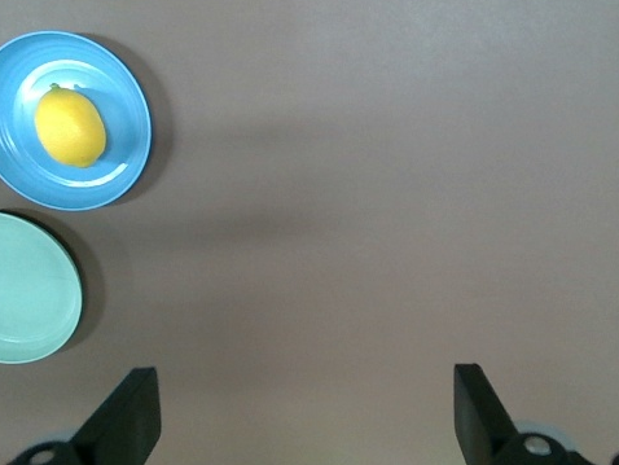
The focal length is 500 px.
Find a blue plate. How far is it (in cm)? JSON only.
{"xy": [34, 61], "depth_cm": 54.9}
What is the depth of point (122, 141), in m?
0.569
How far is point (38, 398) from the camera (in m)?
0.669
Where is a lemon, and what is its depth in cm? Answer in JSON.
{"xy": [69, 122], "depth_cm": 51.1}
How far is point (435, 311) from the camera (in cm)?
61.7
